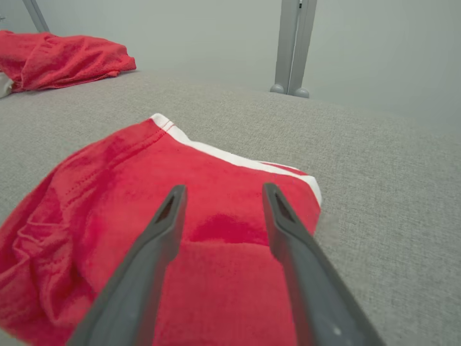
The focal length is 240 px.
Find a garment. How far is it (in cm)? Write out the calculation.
Position in the image: (29, 61)
Opposite edges: (46, 32), (57, 88)
Size in the image = sqrt((57 - 46)^2 + (88 - 32)^2) = 57 px
Actual size: about 9.5 cm
Distance = focal length * actual size / size in the image = 240 * 9.5 / 57 = 40.0 cm
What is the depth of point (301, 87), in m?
0.610
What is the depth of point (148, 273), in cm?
6.8
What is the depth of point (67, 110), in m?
0.333
